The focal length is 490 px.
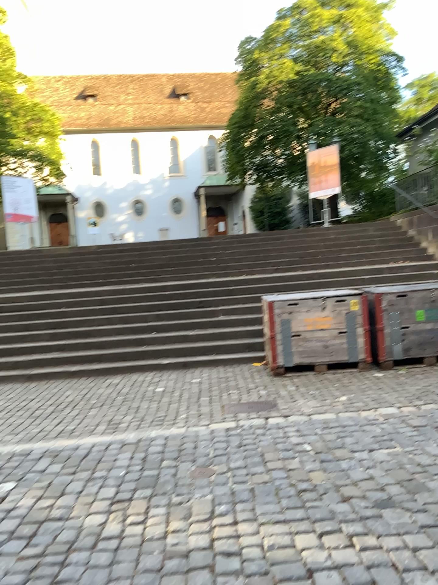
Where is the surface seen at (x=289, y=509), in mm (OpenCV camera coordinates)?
(410, 1276, 2777)

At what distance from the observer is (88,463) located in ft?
12.4

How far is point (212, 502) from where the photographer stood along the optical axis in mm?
2957

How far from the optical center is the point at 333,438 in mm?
3885

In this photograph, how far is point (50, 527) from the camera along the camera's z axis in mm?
2799

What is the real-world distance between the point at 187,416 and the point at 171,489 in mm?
1684

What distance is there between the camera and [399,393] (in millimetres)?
4871

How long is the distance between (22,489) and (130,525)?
107 centimetres

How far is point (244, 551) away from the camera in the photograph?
2355 millimetres

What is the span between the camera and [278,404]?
16.3 feet

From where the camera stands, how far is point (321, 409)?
15.3 feet

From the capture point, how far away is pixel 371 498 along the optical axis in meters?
2.82

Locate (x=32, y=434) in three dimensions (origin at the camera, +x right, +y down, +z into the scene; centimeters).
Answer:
(-176, 139, 458)

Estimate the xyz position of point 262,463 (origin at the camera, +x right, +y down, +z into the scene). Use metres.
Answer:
(0.32, 1.29, 3.53)
